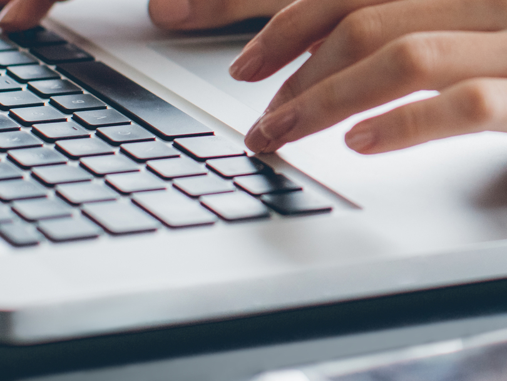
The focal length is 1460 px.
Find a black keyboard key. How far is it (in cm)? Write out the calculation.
Position in the image: (134, 100)
Edges: (63, 66), (211, 133)
Span in pixels = √((211 - 63)² + (133 - 66)²) = 162 px
Physical span ≈ 6.4 cm
Depth = focal length · physical span / span in pixels = 1460 · 6.4 / 162 = 57.7 cm
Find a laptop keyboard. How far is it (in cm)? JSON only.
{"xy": [79, 143], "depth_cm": 53.0}
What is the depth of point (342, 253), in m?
0.469
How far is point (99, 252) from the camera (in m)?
0.459
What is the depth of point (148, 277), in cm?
45.0
